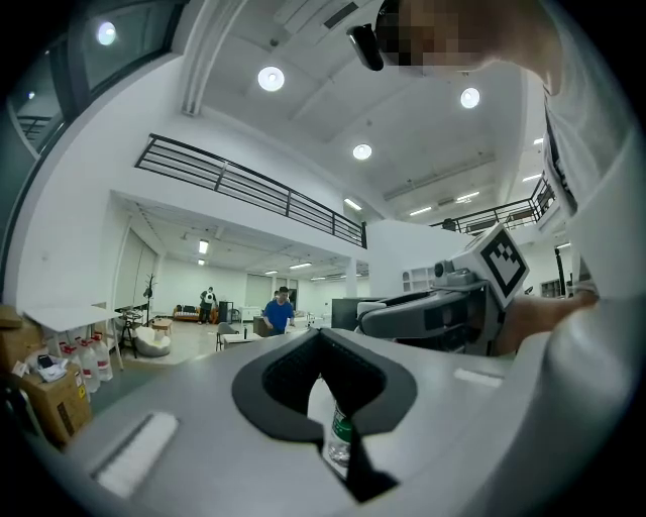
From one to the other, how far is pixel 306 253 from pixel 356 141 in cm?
406.5

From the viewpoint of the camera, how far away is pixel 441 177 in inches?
194.46

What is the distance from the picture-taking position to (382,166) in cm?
510.3

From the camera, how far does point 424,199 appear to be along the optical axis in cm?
642.1

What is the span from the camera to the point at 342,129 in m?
3.935

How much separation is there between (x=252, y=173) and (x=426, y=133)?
17.729 feet

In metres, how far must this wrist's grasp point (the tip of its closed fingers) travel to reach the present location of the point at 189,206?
2.784

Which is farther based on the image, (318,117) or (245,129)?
(318,117)

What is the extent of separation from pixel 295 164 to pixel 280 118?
1305mm

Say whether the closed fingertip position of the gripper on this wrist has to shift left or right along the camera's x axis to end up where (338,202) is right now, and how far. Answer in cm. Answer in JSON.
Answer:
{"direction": "right", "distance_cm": 67.3}

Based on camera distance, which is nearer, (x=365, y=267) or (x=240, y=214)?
(x=240, y=214)

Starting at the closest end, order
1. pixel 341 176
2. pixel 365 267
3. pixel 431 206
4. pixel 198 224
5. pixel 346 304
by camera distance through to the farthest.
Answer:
pixel 346 304 < pixel 198 224 < pixel 341 176 < pixel 365 267 < pixel 431 206

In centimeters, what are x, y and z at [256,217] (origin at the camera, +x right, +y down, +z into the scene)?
(-114.8, -69.0, 266.7)

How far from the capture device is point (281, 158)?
365.1 centimetres

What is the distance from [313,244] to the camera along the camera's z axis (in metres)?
3.530

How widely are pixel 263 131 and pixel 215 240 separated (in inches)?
119.97

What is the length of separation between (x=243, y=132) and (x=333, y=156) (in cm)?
305.6

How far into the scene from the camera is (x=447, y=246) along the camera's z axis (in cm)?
322.5

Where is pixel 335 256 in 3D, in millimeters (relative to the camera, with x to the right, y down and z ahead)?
(478, 64, 4328)

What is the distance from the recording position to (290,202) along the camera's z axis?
3.459 meters

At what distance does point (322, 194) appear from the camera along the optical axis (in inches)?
178.17

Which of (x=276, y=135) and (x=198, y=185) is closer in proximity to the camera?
(x=198, y=185)

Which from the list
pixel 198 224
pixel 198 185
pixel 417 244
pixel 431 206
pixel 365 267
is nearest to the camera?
pixel 198 185

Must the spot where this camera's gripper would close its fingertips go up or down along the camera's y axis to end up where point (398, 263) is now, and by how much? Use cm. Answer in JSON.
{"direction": "down", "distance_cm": 19.1}

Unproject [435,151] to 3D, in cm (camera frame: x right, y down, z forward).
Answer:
(420.6, -371.4, 406.2)

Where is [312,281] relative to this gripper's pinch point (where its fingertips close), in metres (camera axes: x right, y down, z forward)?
(-0.345, 1.319, 7.671)

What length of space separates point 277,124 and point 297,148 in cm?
87.3
